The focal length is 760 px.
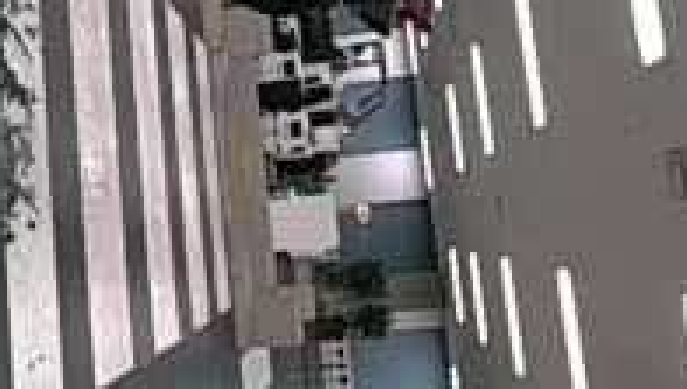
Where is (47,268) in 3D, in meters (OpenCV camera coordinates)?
(-1.071, 0.273, 2.650)

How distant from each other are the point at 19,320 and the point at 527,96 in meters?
5.53

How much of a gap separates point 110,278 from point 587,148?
137.97 inches

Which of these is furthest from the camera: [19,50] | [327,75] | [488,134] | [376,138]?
[376,138]

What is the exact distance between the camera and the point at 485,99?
8.57 metres

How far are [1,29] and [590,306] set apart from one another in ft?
15.68

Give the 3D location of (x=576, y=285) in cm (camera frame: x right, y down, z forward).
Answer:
(171.6, 67.5, 624.0)

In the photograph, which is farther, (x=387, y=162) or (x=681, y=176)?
(x=387, y=162)

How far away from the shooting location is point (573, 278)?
20.822 feet

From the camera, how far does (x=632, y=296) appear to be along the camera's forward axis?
5011 millimetres

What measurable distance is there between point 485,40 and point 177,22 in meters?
4.15

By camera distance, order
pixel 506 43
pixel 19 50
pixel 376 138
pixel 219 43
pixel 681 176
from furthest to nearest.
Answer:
1. pixel 376 138
2. pixel 506 43
3. pixel 219 43
4. pixel 681 176
5. pixel 19 50

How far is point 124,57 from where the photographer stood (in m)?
3.88

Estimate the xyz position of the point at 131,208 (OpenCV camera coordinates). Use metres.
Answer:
(-1.078, 0.075, 3.777)

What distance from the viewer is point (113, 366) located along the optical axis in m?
3.27

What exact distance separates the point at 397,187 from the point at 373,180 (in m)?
0.40

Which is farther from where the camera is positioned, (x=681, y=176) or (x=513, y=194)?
(x=513, y=194)

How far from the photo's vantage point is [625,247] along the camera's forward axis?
5.03 m

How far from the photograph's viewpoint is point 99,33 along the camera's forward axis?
349.9 centimetres

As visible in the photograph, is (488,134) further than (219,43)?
Yes

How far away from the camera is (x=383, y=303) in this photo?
1269.3cm

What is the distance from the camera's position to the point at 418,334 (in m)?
12.89

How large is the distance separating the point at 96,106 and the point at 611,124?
3167 mm
